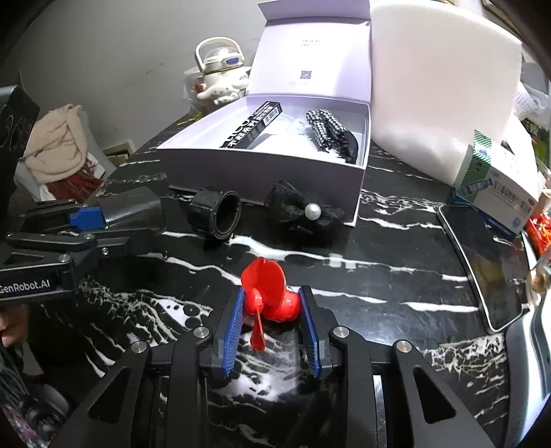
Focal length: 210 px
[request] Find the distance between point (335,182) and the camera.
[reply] Its depth is about 155 mm.
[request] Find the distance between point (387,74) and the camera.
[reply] Its depth is about 207 mm.
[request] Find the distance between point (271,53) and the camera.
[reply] Its depth is about 298 mm.
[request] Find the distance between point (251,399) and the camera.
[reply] Its depth is about 98 mm.
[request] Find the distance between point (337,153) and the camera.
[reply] Its depth is about 259 mm.
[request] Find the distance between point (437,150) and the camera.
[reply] Its depth is about 198 mm.
